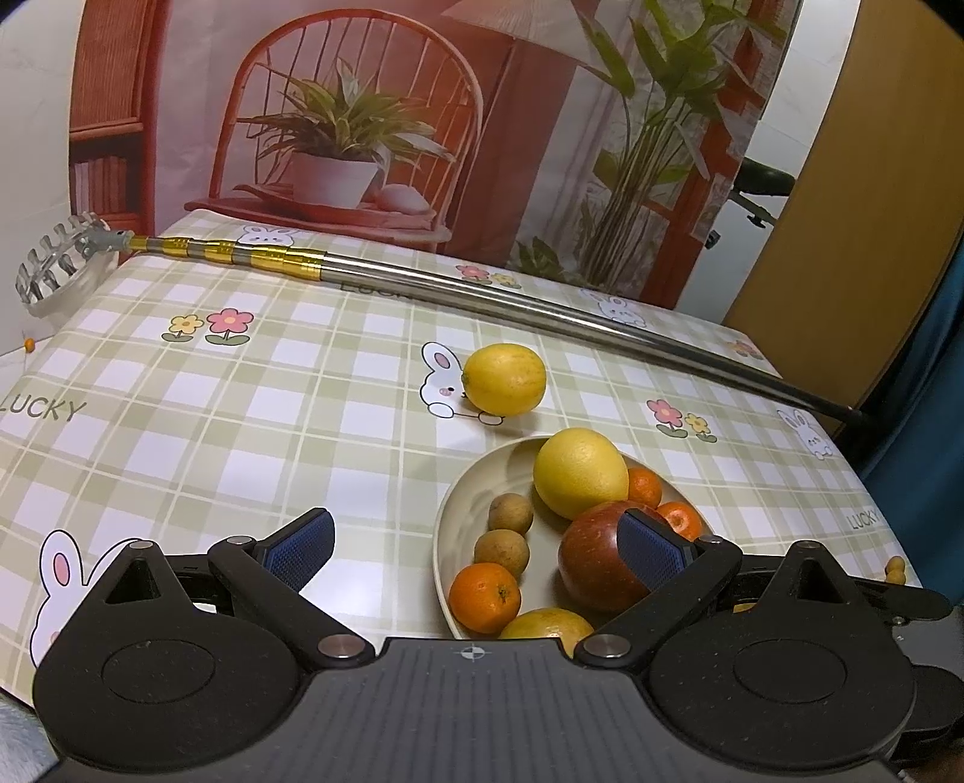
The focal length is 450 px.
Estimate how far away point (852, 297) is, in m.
0.54
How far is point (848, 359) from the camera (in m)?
0.58
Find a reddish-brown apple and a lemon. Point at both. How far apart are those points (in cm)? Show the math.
Reddish-brown apple: pixel (594, 572), depth ≈ 20.0 cm
Lemon: pixel (503, 379), depth ≈ 31.6 cm
Difference across the image ≈ 10.5 cm
Depth difference = 31.6 − 20.0 = 11.6 cm
Distance = √(difference across the image² + depth difference²) = √(10.5² + 11.6²) = 15.6 cm
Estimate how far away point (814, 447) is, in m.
0.47
